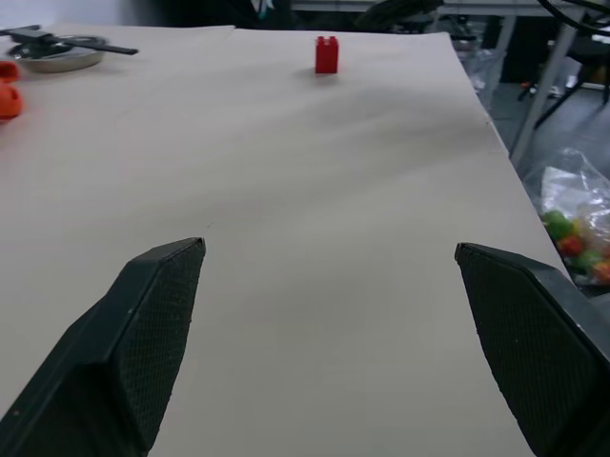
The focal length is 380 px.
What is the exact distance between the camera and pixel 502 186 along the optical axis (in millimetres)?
296

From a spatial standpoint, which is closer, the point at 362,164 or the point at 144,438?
the point at 144,438

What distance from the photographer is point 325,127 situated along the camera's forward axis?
38.6 cm

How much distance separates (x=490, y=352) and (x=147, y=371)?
71mm

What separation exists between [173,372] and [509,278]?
7.3 centimetres

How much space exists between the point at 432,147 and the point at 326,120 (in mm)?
115

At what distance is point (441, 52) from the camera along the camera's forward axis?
23.33 inches

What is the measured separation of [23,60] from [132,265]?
25.01 inches

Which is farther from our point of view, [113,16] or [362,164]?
[113,16]

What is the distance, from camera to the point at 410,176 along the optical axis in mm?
307

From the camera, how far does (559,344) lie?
0.063 metres

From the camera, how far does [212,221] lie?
263mm

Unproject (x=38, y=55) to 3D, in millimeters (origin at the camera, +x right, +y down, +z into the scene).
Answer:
(-390, -256, 543)

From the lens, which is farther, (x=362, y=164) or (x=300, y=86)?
(x=300, y=86)

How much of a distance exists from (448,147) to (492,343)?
0.979ft

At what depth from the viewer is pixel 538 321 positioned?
0.223ft

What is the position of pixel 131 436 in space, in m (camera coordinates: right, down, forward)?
(-0.030, 0.035, 0.063)

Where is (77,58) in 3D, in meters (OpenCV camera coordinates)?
(-0.333, -0.252, 0.544)

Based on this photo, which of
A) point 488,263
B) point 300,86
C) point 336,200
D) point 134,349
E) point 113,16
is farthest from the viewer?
point 113,16

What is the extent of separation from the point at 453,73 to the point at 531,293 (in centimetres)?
52.4

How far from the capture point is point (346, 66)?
550 mm

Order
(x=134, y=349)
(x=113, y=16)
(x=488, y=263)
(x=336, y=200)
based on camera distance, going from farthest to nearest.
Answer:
(x=113, y=16), (x=336, y=200), (x=488, y=263), (x=134, y=349)

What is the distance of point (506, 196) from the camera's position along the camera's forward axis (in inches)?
11.18
